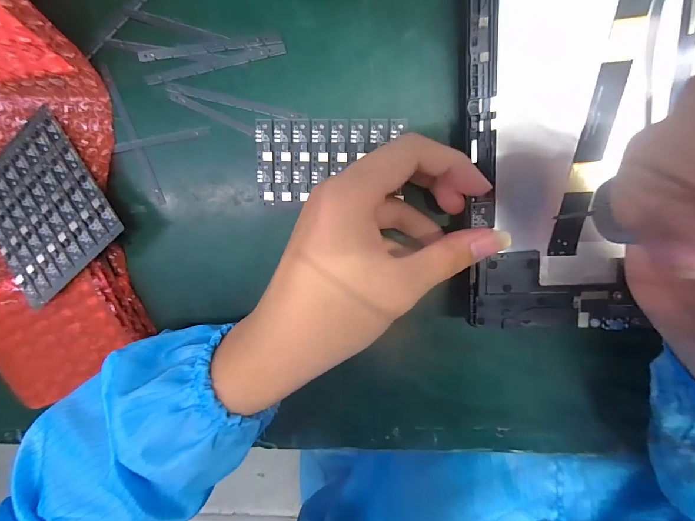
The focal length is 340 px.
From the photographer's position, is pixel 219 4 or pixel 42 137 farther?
pixel 42 137

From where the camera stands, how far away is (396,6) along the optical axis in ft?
0.623

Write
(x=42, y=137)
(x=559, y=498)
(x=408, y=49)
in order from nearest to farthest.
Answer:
(x=408, y=49) → (x=42, y=137) → (x=559, y=498)

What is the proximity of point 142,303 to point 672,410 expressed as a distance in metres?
0.330

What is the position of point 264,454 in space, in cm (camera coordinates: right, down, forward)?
(-28.0, 65.7, 114.7)

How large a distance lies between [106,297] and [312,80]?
202 mm

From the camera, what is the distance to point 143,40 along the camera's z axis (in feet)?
0.703

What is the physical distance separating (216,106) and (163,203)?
0.077m

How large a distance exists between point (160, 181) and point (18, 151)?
0.337ft

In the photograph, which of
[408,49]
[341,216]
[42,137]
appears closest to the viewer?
[341,216]

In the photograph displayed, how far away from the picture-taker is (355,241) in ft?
0.527

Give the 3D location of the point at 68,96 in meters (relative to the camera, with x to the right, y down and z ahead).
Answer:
(-0.185, -0.110, 0.226)

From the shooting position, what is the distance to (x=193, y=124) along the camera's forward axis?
8.70 inches

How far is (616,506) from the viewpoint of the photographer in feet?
0.833

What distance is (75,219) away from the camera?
0.744 ft

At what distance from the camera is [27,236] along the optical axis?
0.771 feet

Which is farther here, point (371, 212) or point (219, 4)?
point (219, 4)

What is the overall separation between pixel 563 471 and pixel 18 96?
0.483m

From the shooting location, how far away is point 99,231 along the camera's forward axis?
0.223 meters

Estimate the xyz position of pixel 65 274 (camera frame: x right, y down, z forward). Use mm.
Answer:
(-191, 9, 230)

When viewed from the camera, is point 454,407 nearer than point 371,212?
No

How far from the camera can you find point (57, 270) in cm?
23.1

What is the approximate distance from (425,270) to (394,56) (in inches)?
5.00
